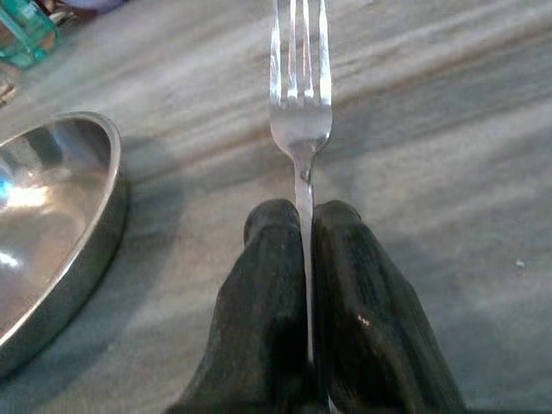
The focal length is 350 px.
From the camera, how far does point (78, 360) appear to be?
0.389 feet

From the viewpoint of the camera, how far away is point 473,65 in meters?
0.14

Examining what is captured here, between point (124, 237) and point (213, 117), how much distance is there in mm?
76

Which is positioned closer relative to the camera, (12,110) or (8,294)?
(8,294)

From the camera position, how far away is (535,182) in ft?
0.33

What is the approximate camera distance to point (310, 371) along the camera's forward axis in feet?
0.23

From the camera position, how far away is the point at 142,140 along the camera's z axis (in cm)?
19.6

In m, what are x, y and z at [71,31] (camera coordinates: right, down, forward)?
(-0.242, -0.198, 0.409)

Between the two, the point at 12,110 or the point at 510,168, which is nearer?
the point at 510,168

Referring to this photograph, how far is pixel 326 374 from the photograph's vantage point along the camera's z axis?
0.239ft

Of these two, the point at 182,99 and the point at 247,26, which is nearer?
the point at 182,99

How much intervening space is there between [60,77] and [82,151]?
199 millimetres

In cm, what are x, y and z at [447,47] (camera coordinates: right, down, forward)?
(7.4, -6.6, 15.1)

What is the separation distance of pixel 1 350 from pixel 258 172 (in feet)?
0.34

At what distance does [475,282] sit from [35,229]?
0.19 metres

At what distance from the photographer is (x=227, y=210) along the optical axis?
138mm

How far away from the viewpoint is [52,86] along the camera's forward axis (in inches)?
12.51

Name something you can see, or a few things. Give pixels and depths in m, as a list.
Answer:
- metal fork (300, 87): 0.143 m
